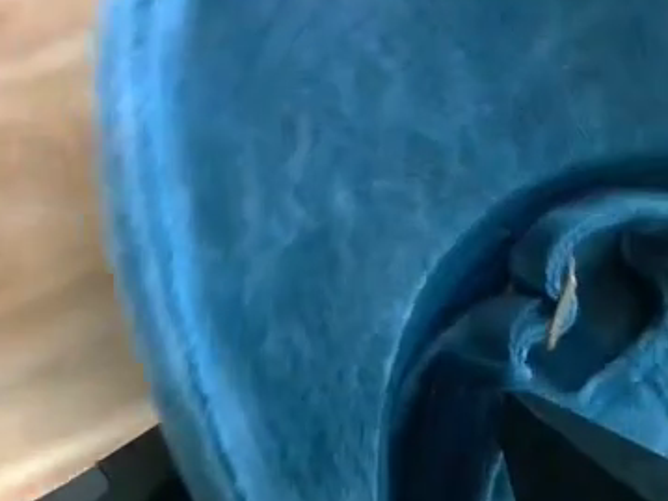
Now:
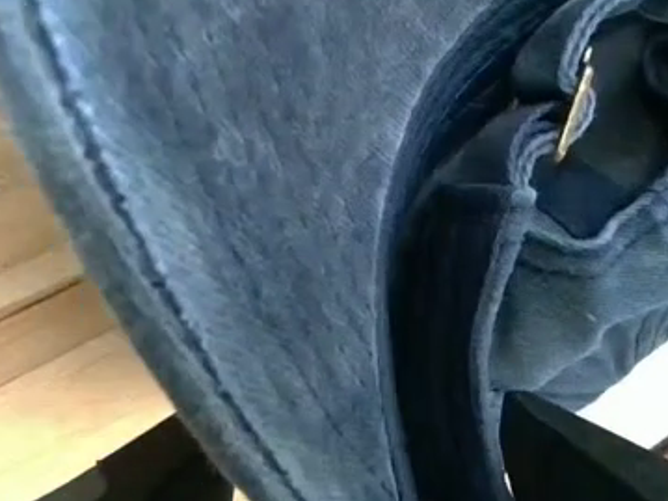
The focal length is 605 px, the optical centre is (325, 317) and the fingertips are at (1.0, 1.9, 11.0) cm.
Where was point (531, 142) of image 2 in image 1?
[526, 330]
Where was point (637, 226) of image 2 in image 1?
[614, 384]
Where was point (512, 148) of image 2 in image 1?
[511, 333]
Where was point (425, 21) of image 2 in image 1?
[431, 227]
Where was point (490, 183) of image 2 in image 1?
[492, 360]
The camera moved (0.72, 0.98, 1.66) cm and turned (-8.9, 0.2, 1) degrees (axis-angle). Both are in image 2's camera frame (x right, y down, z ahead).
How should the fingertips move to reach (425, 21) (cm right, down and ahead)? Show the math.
In image 1: (431, 227)
Lens distortion: small
With the camera's turn undone = (431, 227) rotated by (8.9, -0.2, -1) degrees = (430, 126)
Parallax in y = 126 − 21 = 105 px
Pixels from centre = 126 − 317 = -191 px
Depth = (focal length × move down − pixels from centre × move ahead) / parallax = (605 × 0.98 − (-191) × 1.66) / 105 = (592.9 − (-317.06)) / 105 = 909.96 / 105 = 8.7 cm
Right of the camera = (x − centre x) × depth / focal length = (425 − 325) × 8.7 / 605 = 1.4 cm
Down from the camera = (y − centre y) × depth / focal length = (21 − 317) × 8.7 / 605 = -4.3 cm
Offset = (right, down, depth) − fingertips = (1.4, -4.3, 8.7) − (1.0, 1.9, 11.0) = (0.4, -6.2, -2.3) cm
Between the fingers? no
